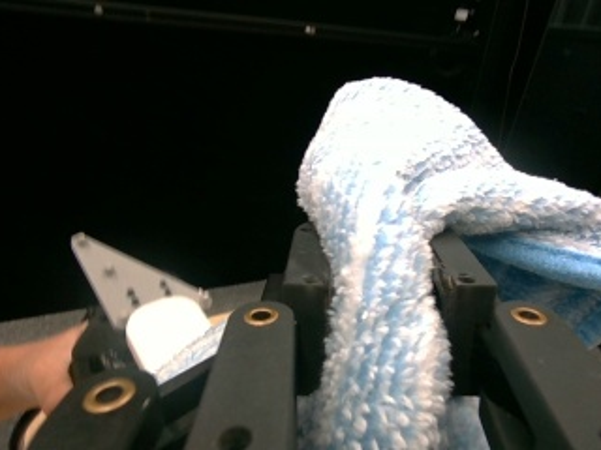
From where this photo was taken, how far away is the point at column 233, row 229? Along the camera's viewing axis, the point at column 233, row 229 is 4.8 feet out.
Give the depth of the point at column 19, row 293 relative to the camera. The distance from the camera to the point at column 19, row 293 comes out to 4.3 feet.
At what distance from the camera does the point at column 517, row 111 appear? From the lens, the point at column 517, row 111 is about 4.9 feet away.
